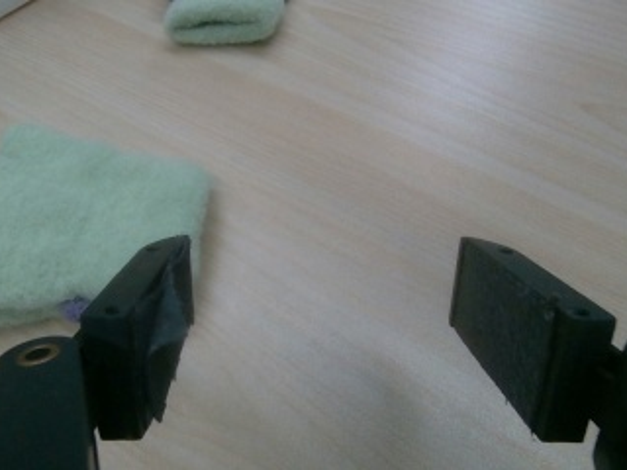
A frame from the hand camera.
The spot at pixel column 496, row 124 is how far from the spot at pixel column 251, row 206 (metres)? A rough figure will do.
Roughly 0.11 metres in a straight line.

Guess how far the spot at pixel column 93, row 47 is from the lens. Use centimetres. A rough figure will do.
The camera is 21 centimetres from the spot at pixel column 93, row 47.

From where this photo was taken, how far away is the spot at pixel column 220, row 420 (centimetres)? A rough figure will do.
12 centimetres.

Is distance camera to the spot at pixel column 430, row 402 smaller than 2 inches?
No

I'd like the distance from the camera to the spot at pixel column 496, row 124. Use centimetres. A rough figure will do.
I'd say 19 centimetres.

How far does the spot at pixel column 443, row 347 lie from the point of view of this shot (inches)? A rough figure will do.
Estimated at 5 inches.

